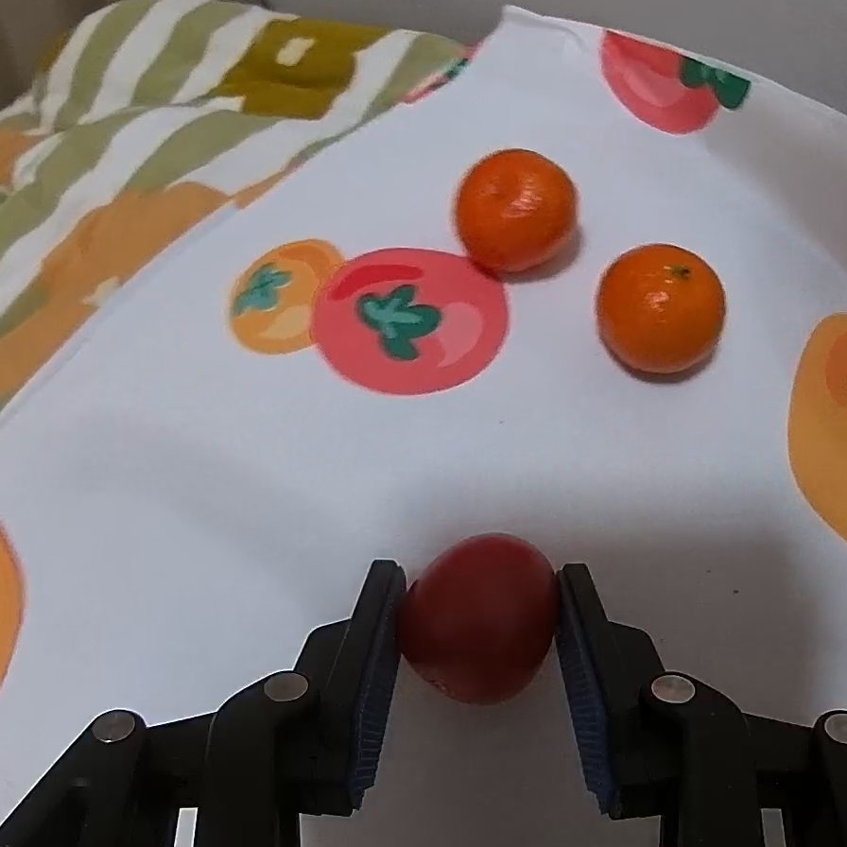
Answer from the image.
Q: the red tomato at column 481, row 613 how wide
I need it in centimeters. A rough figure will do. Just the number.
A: 3
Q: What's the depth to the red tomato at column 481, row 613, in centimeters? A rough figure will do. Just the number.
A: 10
